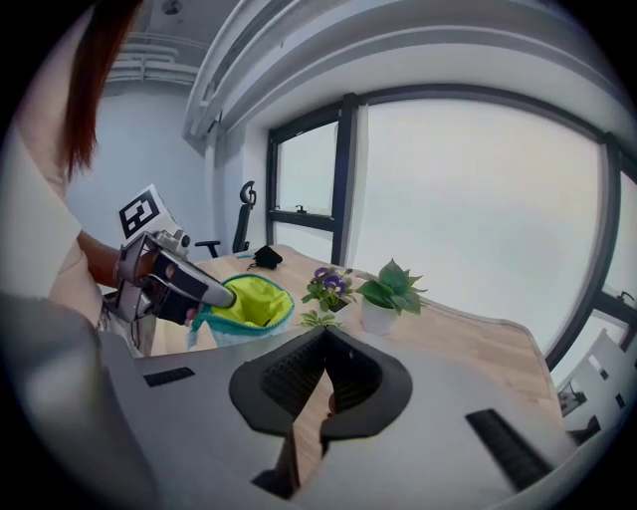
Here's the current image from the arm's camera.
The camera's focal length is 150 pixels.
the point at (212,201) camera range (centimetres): 159.6
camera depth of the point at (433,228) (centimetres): 71.6
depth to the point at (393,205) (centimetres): 83.5
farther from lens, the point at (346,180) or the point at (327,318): point at (346,180)
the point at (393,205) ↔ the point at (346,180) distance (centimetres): 32.5
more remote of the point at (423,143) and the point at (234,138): point at (234,138)
